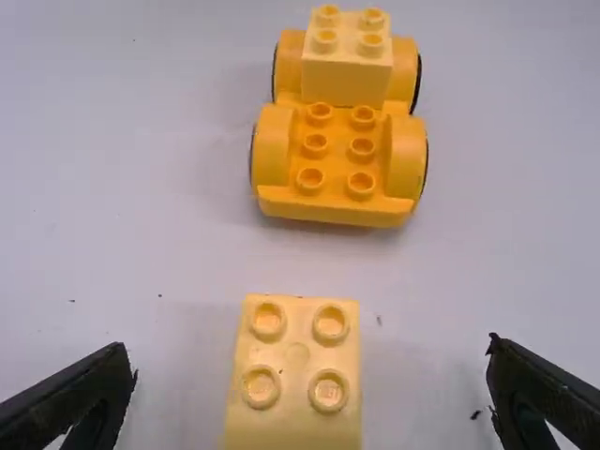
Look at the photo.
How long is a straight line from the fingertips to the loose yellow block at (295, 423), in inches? The gap is 0.6 inches.
